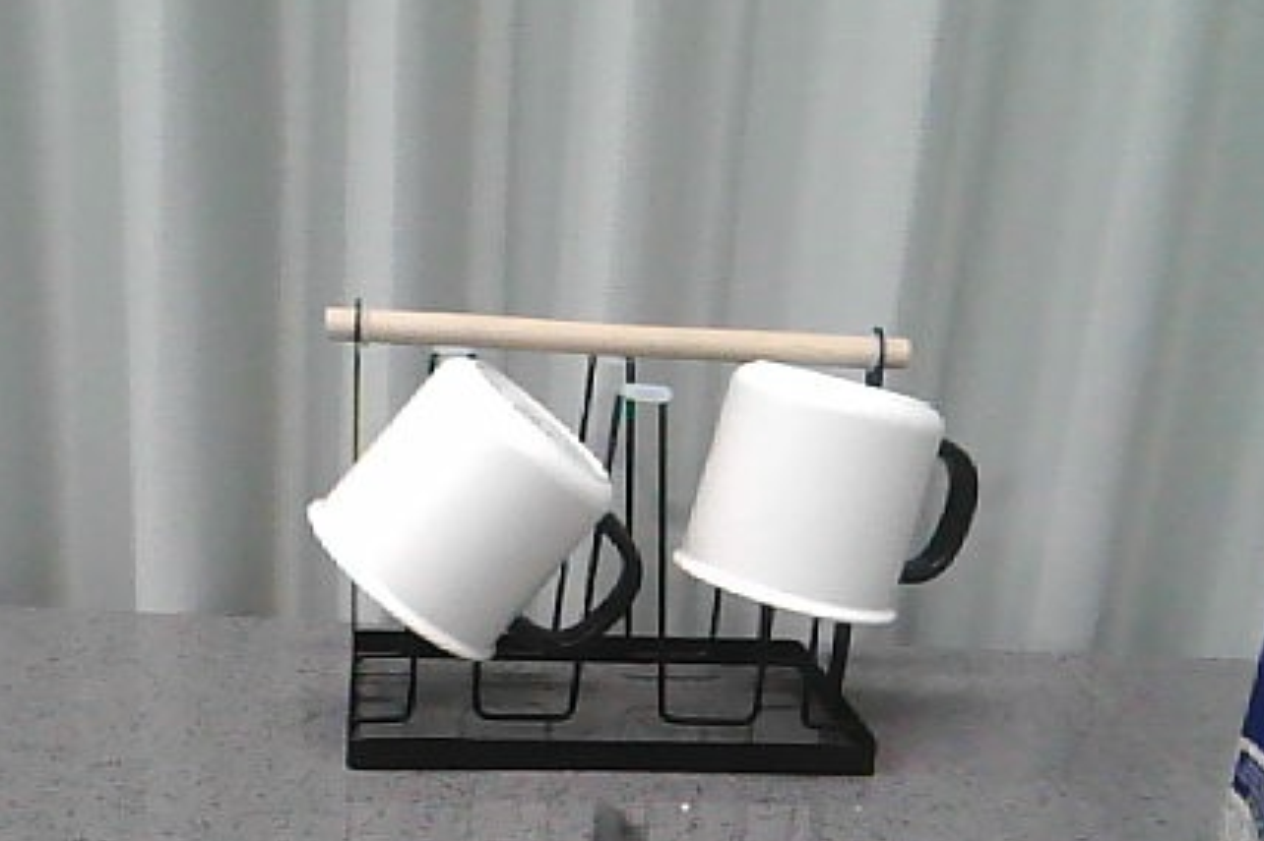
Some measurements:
### To pick up the cup at (819, 470), how wide is it across? Tell me briefly.
The cup at (819, 470): about 8.8 centimeters.

### Work out whether the black rack or the cup at (819, 470) is the more distant one. Tell me briefly.
The black rack, it's more distant.

